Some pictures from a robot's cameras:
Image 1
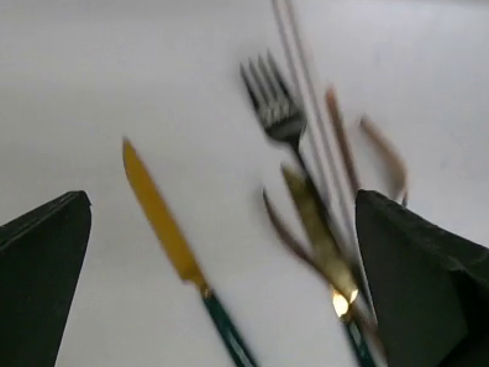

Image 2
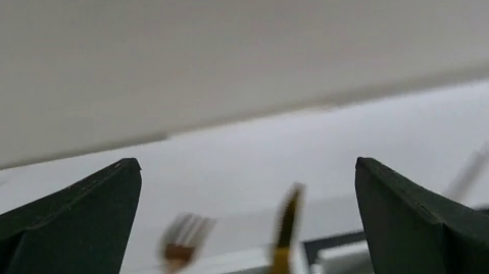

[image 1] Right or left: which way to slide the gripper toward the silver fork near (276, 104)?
right
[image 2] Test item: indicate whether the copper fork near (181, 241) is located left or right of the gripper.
left
